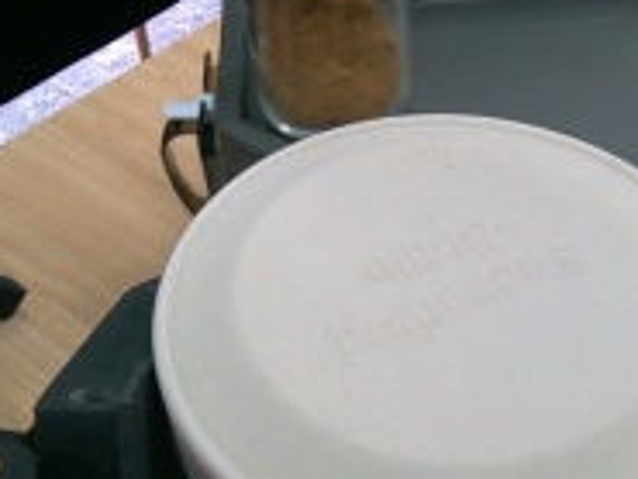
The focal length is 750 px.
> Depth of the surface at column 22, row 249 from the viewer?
That's 437 mm.
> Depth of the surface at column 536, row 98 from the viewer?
That's 296 mm.
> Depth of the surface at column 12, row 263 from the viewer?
That's 429 mm.
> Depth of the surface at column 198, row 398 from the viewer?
That's 69 mm.
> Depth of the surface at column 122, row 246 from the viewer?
That's 431 mm.
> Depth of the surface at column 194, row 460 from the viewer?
That's 67 mm.
